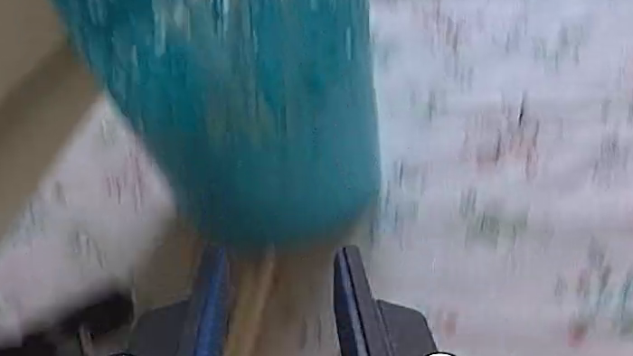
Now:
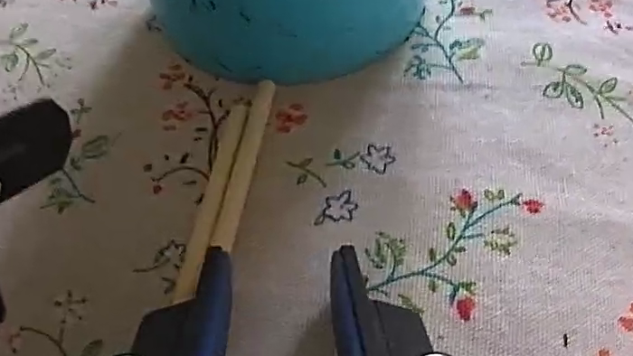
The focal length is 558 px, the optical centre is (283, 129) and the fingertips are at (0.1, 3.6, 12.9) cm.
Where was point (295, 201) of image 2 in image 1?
[287, 339]
